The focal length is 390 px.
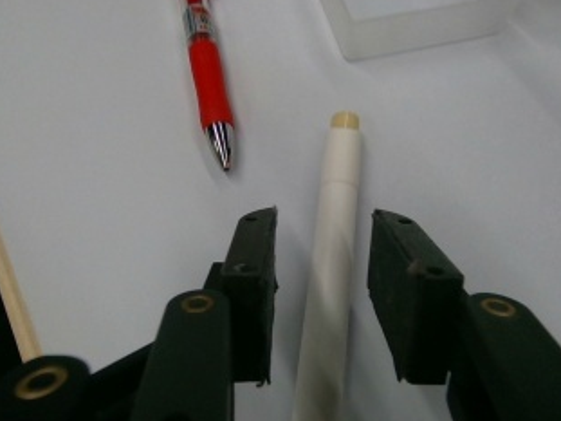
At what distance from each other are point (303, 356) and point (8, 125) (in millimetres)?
137

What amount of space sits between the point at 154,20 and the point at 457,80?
0.422 feet

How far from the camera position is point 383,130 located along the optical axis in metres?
0.145

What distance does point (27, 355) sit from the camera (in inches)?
4.60

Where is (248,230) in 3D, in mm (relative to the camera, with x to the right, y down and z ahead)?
(-7, 4, 87)

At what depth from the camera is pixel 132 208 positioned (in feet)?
0.442

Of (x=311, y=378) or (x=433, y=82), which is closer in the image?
(x=311, y=378)

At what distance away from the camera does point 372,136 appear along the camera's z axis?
14.4cm

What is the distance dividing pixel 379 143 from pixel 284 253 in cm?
5.4

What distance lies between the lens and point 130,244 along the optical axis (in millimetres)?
130

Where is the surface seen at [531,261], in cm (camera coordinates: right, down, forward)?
(8.1, 1.6, 12.5)

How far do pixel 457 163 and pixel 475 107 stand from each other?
0.088 feet

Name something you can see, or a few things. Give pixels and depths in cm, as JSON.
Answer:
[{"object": "white pen-like stick", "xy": [336, 219], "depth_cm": 12.4}, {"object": "red pen", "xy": [206, 71], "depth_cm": 14.6}]

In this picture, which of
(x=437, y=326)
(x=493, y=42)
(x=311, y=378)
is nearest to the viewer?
(x=437, y=326)

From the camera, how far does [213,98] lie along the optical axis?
0.141m

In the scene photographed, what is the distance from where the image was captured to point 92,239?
5.14 inches

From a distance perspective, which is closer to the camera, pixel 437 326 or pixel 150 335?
pixel 437 326

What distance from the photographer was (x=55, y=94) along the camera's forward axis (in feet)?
0.505
